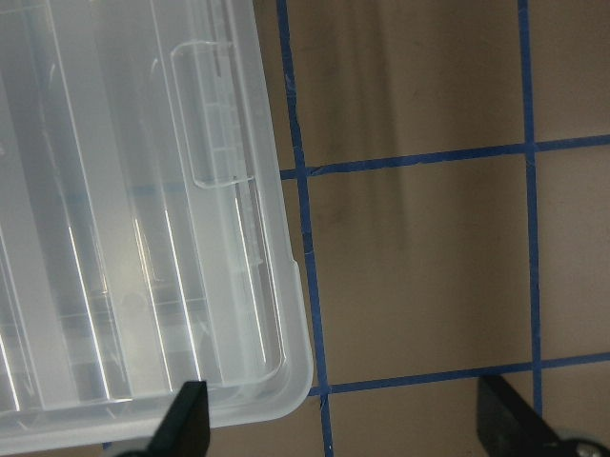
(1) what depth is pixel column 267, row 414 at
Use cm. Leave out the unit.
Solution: 30.7
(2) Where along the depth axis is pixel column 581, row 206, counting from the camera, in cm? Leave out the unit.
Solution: 46.5
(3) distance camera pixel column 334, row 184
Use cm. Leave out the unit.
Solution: 45.5
